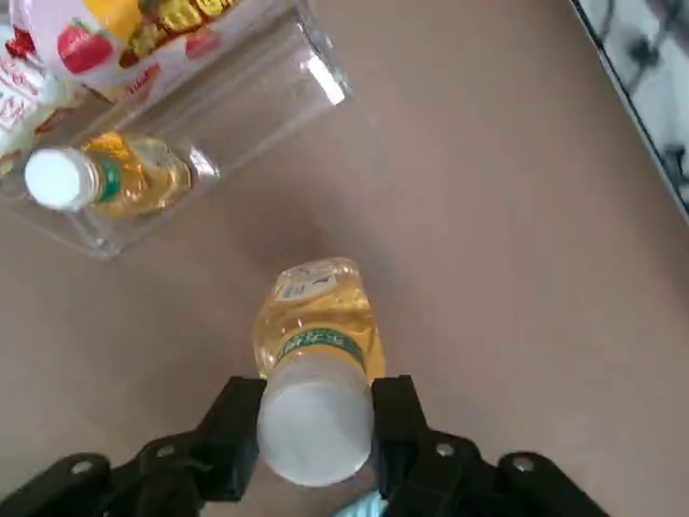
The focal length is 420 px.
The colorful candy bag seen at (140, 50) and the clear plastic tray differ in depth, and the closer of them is the colorful candy bag.
